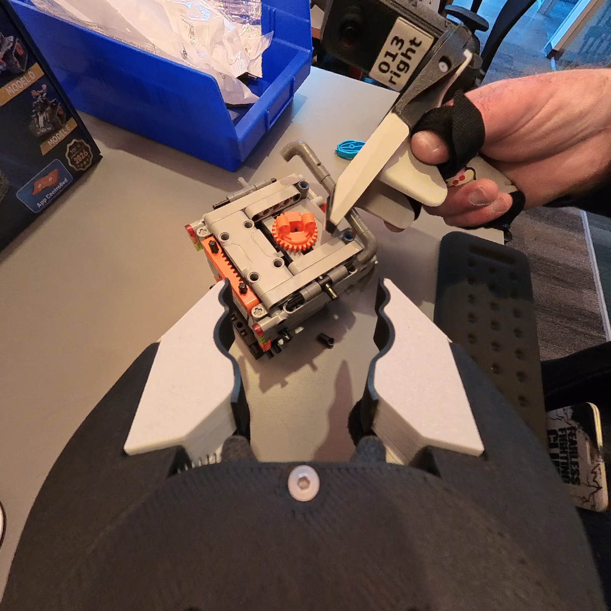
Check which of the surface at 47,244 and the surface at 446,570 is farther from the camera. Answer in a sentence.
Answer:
The surface at 47,244 is deeper.
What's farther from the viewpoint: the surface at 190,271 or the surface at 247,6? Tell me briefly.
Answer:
The surface at 247,6, by depth.
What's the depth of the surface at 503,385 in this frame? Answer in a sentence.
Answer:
The surface at 503,385 sits about 22.6 cm away.
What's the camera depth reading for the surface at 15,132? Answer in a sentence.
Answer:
That's 21.1 cm.
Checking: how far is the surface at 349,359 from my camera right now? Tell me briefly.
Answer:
23.9 cm from the camera.
